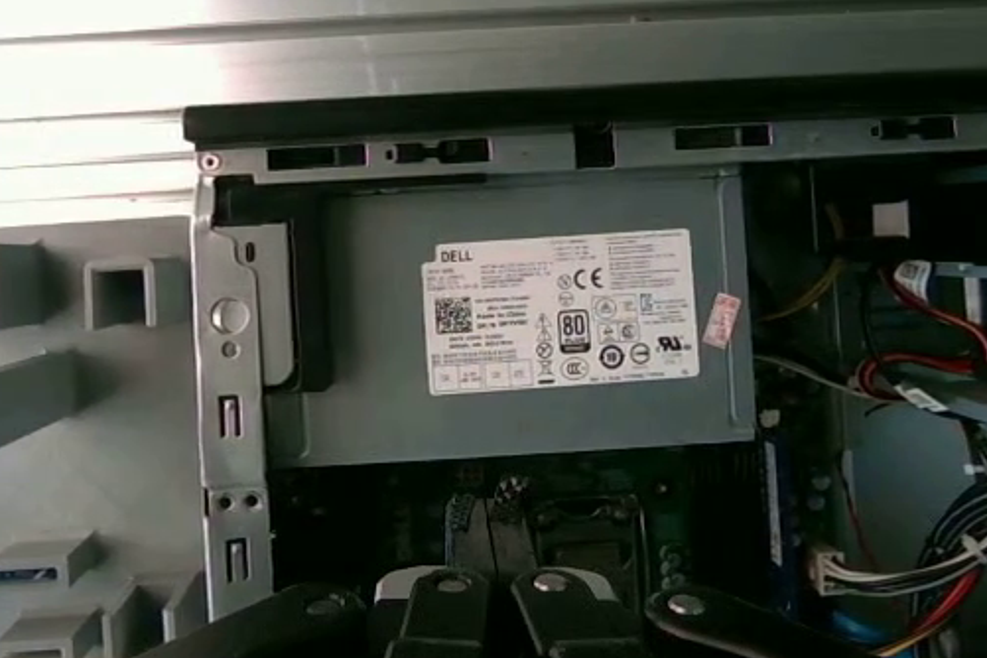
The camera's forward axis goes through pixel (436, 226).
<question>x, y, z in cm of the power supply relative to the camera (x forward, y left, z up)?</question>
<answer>22.2, -2.3, -2.5</answer>
